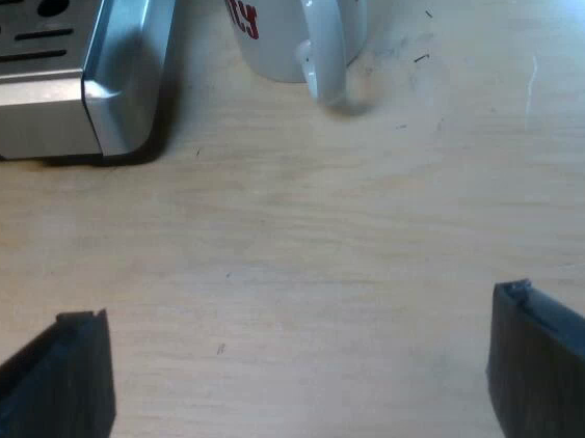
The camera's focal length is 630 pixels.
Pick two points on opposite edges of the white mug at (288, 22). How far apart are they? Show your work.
Actual size ≈ 7.8 cm
Edges: (233, 22), (366, 22)
Size in pixels = 366 - 233 = 133 px
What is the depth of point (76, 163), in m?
0.372
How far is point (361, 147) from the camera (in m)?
0.348
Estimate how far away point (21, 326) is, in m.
0.319
